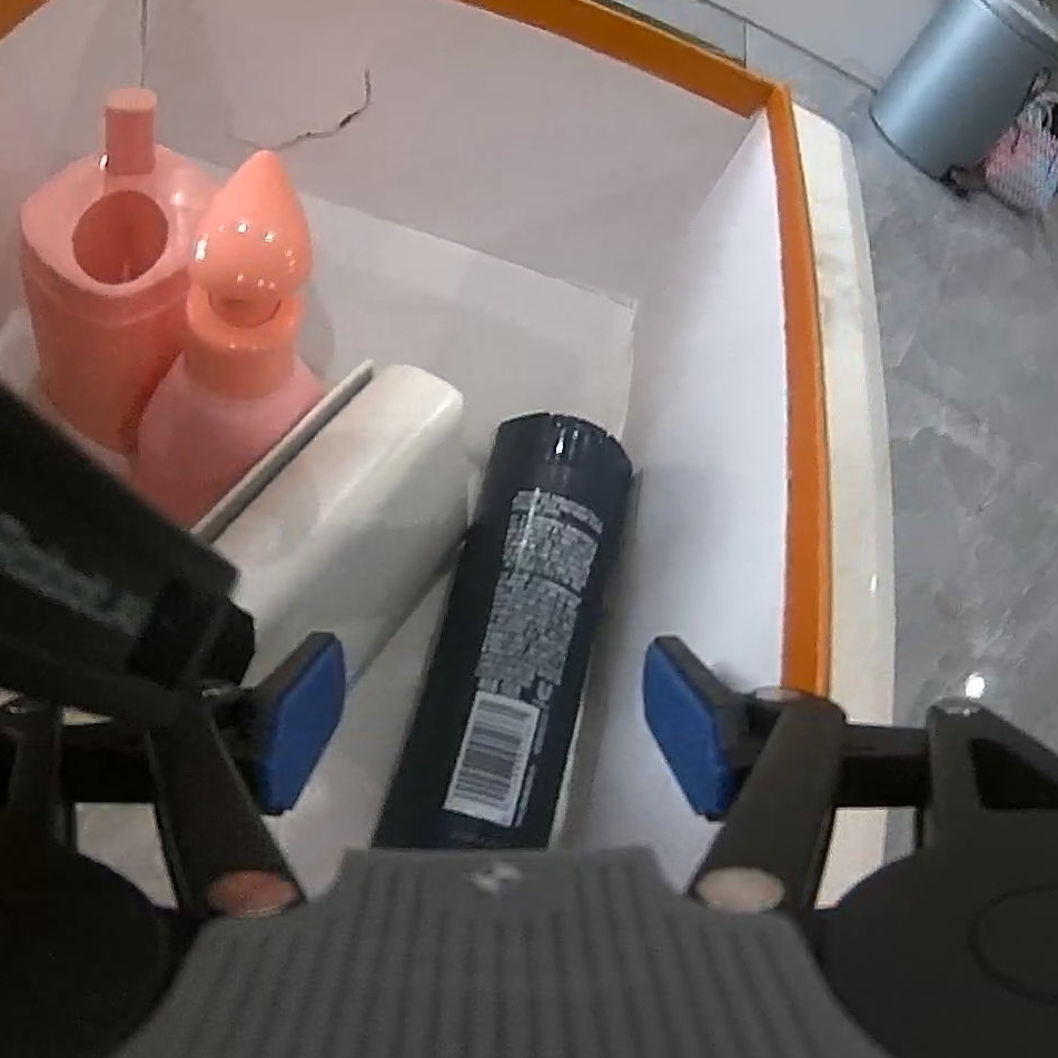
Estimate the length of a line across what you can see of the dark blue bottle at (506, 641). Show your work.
True size ≈ 4.1 cm
Edges: (440, 621), (589, 666)
Size in pixels = √((589 − 440)² + (666 − 621)²) = 156 px
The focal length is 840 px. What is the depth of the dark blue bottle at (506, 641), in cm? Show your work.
Depth = focal length × true size / size in pixels = 840 × 4.1 / 156 = 22.1 cm
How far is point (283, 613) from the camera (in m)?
0.17
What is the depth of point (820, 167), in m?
0.44
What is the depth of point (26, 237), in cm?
17.7
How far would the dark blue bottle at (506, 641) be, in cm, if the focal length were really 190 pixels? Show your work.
Depth = focal length × true size / size in pixels = 190 × 4.1 / 156 = 5.0 cm
